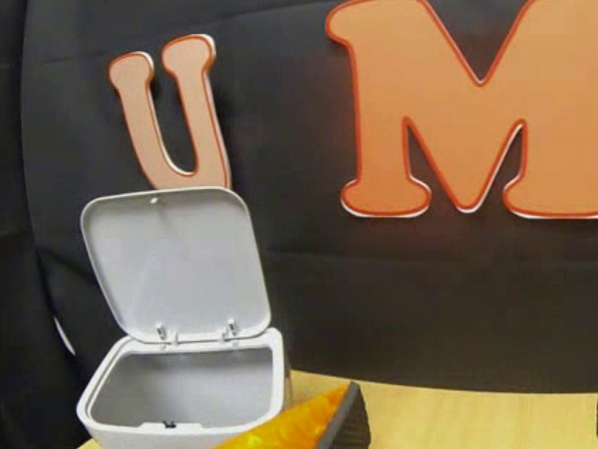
Q1. Find the difference in distance from the camera, the spot at pixel <334, 193> versus the spot at pixel <243, 299>.
A: 12.9 cm
B: 5.9 cm
C: 8.7 cm
D: 19.2 cm
A1. C

Q2. How far from the spot at pixel <334, 193> is the spot at pixel <297, 13>?
A: 39.2 cm
B: 26.4 cm
A2. B

Q3. Determine whether the spot at pixel <477, 39> or the spot at pixel <297, 13> is closer to the camera.
A: the spot at pixel <297, 13>
B: the spot at pixel <477, 39>
A3. B

Q4. What depth would a depth sensor at the camera report for the spot at pixel <422, 290>?
A: 58.0 cm
B: 26.5 cm
C: 12.1 cm
A4. A

Q5. How much distance separates the camera from the spot at pixel <337, 127>?
A: 55.1 cm
B: 100.7 cm
C: 16.5 cm
D: 30.1 cm
A5. A

Q6. camera to the spot at pixel <563, 262> distance pls
A: 47.4 cm
B: 30.5 cm
A6. A

